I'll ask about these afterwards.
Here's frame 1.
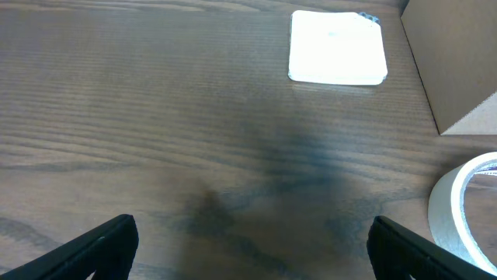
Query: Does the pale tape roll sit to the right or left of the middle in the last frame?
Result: right
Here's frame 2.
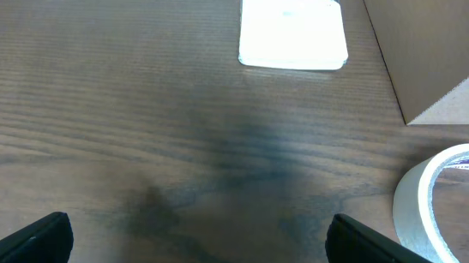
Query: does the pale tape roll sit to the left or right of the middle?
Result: right
